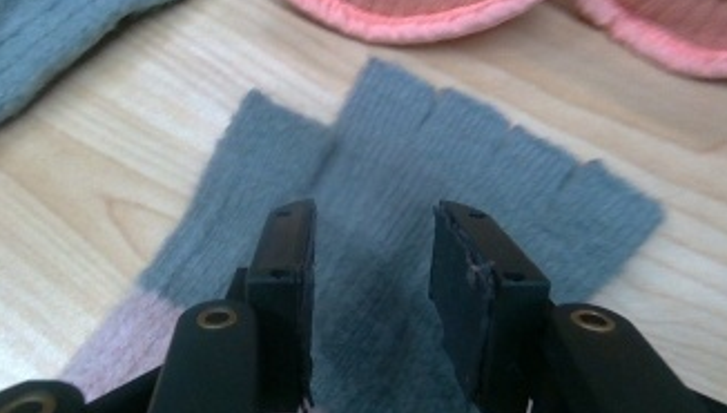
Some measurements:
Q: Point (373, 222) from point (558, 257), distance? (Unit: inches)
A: Approx. 1.8 in
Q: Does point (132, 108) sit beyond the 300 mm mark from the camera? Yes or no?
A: No
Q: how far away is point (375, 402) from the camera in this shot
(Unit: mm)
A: Approx. 97 mm
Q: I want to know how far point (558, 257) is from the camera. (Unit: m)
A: Approx. 0.125 m
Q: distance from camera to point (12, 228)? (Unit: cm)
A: Approx. 13.4 cm
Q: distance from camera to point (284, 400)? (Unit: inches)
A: Approx. 2.8 in
